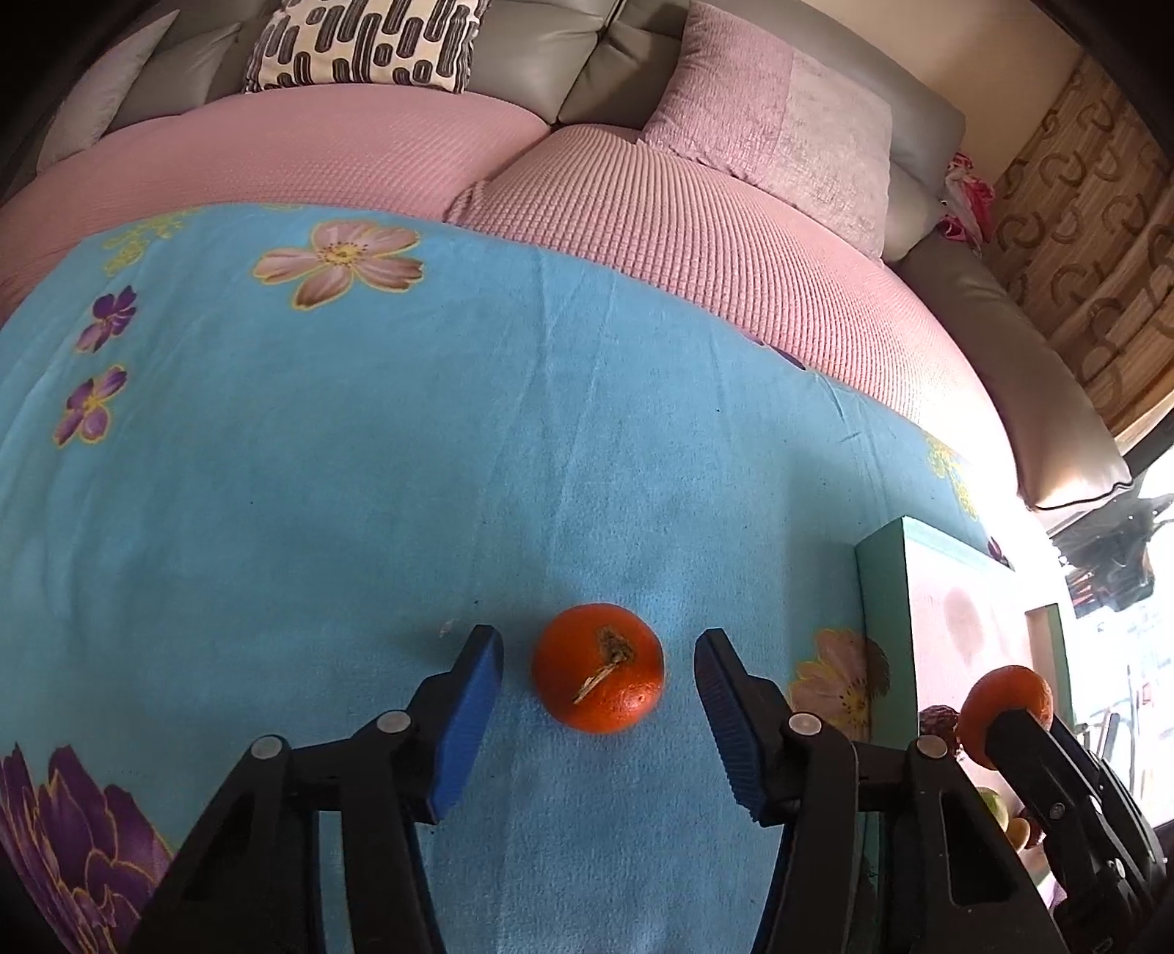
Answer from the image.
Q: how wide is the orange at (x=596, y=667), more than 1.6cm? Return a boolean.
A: true
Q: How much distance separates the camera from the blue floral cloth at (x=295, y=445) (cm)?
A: approx. 12.4cm
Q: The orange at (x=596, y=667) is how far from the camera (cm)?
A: approx. 10.4cm
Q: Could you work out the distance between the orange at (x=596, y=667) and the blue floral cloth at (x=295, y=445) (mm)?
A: approx. 118mm
